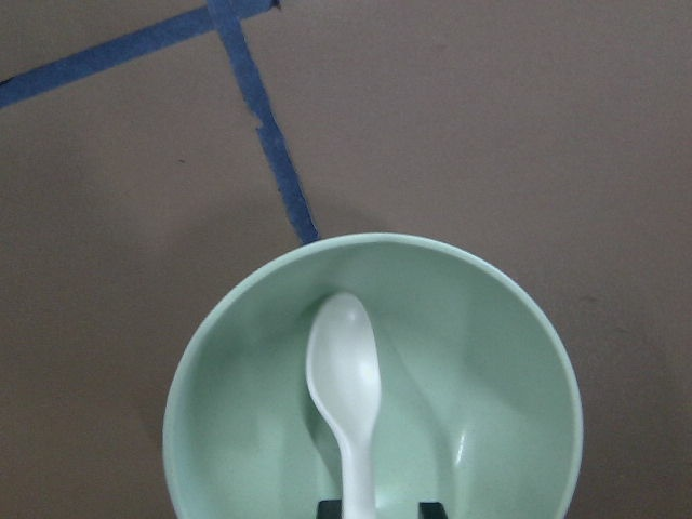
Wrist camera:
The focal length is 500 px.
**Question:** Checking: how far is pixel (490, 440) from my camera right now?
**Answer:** 7.7 inches

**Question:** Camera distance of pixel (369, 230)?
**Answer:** 8.4 inches

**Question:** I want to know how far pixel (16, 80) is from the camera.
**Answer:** 8.0 inches

